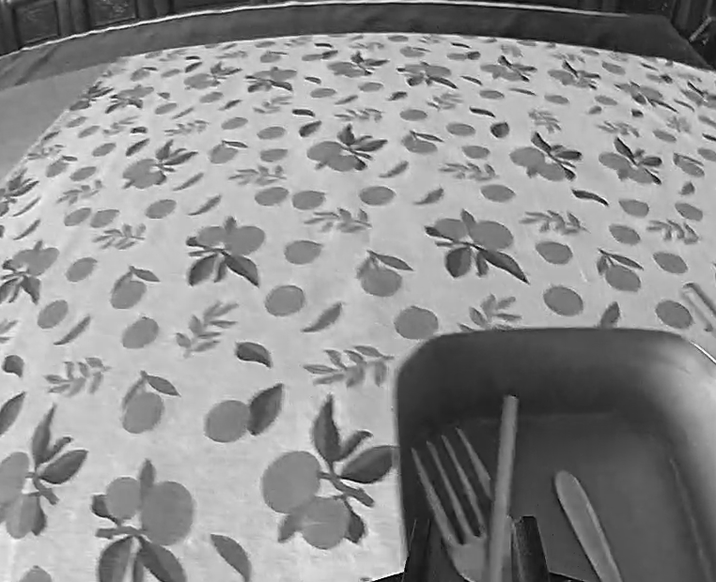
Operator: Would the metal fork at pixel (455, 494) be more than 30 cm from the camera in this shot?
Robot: No
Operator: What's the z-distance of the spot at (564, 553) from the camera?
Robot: 18.5 cm
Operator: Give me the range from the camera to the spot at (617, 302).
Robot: 28.1 cm
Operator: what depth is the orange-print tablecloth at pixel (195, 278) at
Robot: 31.0 cm
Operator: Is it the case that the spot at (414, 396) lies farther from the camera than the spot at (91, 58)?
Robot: No
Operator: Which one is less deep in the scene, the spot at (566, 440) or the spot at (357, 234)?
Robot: The spot at (566, 440)
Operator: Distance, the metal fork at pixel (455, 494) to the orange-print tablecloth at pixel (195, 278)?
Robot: 18.7 cm
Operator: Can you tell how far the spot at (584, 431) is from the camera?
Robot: 22.1 cm
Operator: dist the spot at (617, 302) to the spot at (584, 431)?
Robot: 9.0 cm
